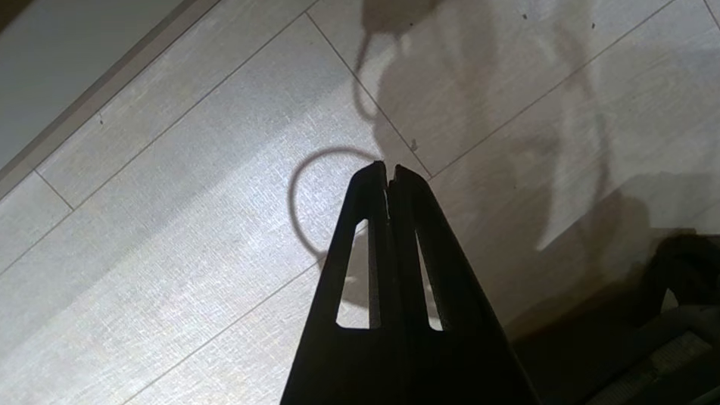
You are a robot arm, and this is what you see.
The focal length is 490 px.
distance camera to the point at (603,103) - 471 mm
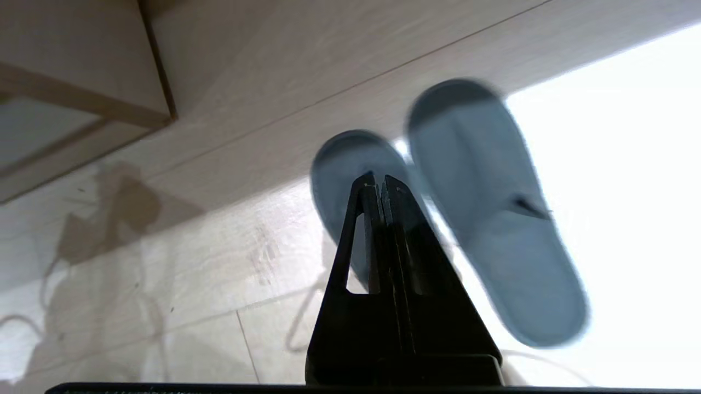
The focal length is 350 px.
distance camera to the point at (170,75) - 450 mm
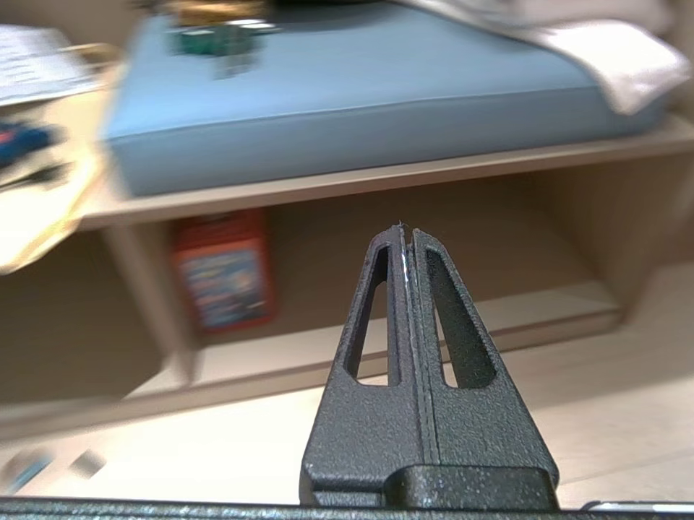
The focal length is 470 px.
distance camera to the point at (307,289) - 928 mm
